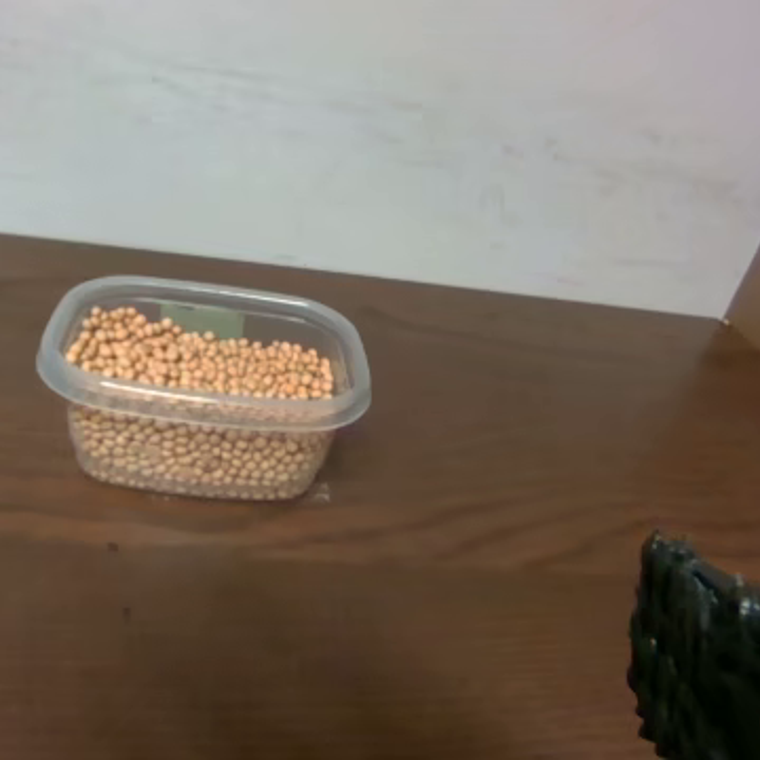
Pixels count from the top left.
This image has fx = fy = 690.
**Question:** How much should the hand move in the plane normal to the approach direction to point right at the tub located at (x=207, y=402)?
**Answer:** Move 1.3 inches to the left and 2.5 inches down.

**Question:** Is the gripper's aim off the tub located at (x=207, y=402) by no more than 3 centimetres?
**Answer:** No

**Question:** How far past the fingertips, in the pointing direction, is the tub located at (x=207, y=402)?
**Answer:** About 7.7 inches, forward only.

